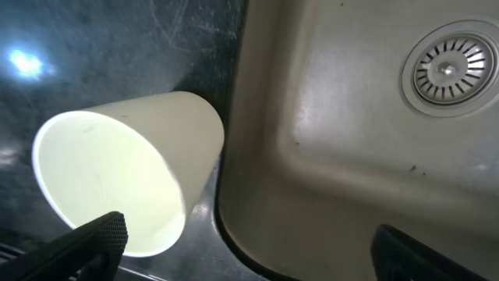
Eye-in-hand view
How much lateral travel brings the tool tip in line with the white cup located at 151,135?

Roughly 0.038 m to the left for the white cup located at 151,135.

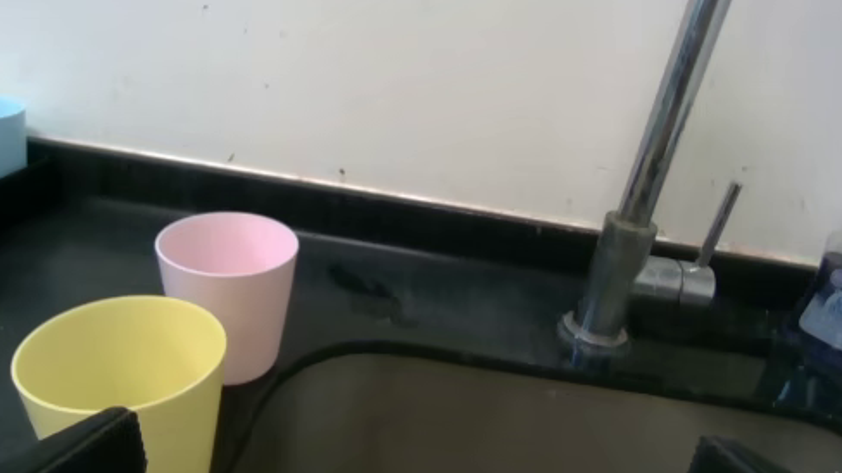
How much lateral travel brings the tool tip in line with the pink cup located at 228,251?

Roughly 0.118 m to the left for the pink cup located at 228,251.

